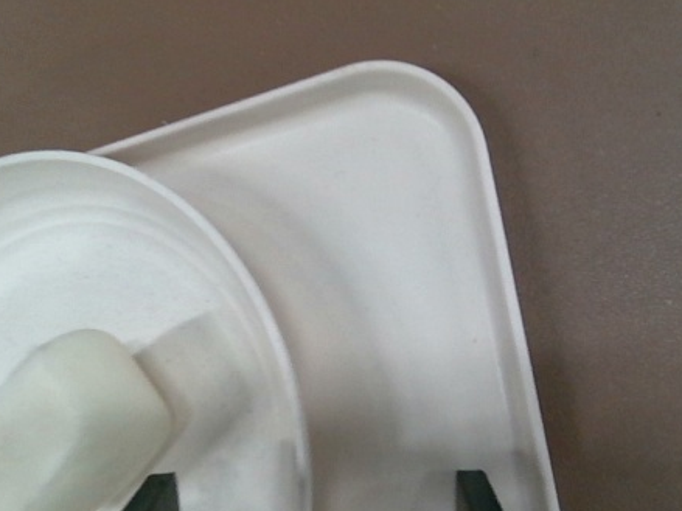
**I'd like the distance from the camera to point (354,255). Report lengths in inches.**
Estimated at 6.9 in.

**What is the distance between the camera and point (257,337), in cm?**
Roughly 17.8 cm.

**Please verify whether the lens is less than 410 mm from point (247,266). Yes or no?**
Yes

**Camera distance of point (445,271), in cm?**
About 16.6 cm.

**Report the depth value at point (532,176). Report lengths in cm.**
Its depth is about 16.4 cm.

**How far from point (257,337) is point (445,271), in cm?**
Estimated: 5.8 cm.

